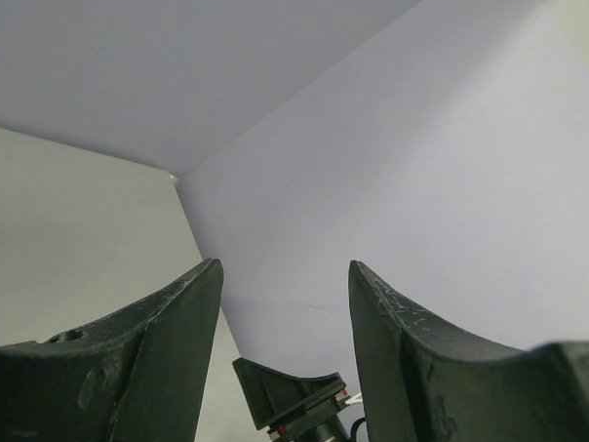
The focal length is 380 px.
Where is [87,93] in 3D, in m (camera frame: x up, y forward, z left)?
(0.221, 0.660, 0.358)

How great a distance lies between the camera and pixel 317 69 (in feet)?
2.806

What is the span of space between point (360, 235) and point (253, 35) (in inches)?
17.40

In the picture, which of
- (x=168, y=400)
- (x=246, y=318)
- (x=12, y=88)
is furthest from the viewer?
(x=246, y=318)

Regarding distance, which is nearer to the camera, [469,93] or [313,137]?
[469,93]

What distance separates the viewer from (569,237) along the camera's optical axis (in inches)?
25.45

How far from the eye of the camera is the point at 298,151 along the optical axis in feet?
2.908

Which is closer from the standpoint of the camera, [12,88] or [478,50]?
[12,88]

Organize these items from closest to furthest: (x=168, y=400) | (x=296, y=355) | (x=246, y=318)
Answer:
(x=168, y=400)
(x=296, y=355)
(x=246, y=318)

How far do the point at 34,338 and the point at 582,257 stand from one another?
0.862 meters

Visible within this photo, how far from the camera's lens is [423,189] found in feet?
2.486

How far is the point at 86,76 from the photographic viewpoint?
62.8 centimetres

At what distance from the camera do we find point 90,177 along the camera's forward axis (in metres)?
0.756

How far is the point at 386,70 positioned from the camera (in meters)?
0.809

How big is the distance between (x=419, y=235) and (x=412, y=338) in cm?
71.9

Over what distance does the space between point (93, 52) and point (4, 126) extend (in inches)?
8.57

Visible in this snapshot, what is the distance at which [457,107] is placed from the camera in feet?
2.432

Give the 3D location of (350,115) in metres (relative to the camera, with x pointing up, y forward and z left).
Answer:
(0.231, 0.837, -0.124)

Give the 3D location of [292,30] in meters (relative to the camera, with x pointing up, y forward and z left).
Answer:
(0.360, 0.720, 0.004)

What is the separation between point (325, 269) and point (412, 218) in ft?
0.711

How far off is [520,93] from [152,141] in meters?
0.754

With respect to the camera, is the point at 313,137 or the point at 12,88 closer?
the point at 12,88

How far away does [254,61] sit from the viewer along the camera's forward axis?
75.4 cm
